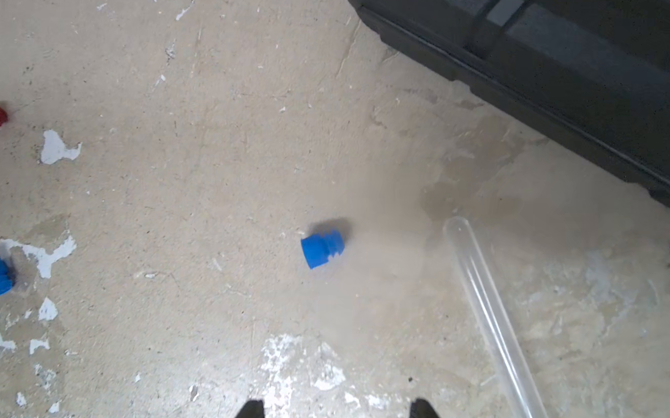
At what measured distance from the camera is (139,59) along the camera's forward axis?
0.700ft

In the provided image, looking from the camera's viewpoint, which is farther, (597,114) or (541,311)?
(541,311)

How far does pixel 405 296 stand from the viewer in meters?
0.18

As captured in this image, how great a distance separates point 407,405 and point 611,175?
14.8 cm

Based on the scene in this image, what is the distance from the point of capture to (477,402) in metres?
0.17

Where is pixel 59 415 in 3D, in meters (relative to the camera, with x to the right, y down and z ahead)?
(-0.178, 0.125, 0.215)

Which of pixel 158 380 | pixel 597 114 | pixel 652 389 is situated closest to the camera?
pixel 597 114

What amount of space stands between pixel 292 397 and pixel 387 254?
93 mm

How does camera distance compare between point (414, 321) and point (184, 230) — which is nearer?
point (414, 321)

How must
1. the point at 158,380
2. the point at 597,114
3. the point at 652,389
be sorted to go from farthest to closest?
the point at 158,380 → the point at 652,389 → the point at 597,114

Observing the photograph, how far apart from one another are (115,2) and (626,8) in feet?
0.84

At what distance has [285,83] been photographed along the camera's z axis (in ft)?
0.65

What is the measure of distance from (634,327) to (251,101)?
0.22 meters

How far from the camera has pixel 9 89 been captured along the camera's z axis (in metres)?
0.23

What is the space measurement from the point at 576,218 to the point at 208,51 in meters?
0.21

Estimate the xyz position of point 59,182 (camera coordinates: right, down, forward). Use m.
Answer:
(-0.177, -0.015, 0.221)

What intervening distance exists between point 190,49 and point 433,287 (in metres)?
0.19

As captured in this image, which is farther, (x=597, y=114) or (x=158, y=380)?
(x=158, y=380)

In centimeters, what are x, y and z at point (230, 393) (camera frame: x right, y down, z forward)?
(-6.1, 10.0, 19.6)

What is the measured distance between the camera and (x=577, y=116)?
13.2cm

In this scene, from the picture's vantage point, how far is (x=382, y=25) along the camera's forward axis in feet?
0.52

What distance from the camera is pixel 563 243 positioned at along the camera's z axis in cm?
16.9

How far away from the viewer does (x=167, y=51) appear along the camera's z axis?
0.691ft
